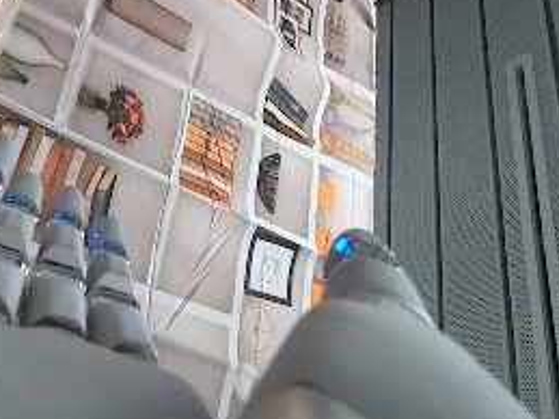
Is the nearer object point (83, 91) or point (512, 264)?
point (83, 91)

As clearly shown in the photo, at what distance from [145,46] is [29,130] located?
0.892ft

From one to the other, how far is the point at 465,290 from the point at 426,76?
884mm

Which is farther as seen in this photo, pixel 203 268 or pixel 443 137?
pixel 443 137

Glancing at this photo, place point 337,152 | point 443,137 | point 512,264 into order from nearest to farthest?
1. point 337,152
2. point 512,264
3. point 443,137

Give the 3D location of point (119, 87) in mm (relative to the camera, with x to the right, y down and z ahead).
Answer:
(-259, -184, 738)

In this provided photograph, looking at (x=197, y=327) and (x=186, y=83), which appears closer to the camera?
(x=197, y=327)

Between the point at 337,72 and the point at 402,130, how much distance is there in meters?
1.120

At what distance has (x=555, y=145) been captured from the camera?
1.663m

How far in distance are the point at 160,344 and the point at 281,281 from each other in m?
0.257

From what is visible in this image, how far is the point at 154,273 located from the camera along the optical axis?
27.21 inches

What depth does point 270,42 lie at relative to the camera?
979 millimetres

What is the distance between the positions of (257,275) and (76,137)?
364 millimetres

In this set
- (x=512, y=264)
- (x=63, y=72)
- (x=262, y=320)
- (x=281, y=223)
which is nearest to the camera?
(x=63, y=72)

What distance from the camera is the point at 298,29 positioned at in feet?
3.486

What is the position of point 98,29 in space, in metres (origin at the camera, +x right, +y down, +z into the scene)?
(-0.298, -0.277, 0.742)

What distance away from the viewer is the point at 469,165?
186.4 cm

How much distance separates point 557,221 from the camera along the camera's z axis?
1570 mm

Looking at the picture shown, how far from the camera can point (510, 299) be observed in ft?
5.188

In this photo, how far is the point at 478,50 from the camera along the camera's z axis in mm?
2036

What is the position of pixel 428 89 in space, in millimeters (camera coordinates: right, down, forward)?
(552, -442, 2149)

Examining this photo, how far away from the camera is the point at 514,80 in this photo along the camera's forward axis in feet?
6.111

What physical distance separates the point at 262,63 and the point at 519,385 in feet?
3.508
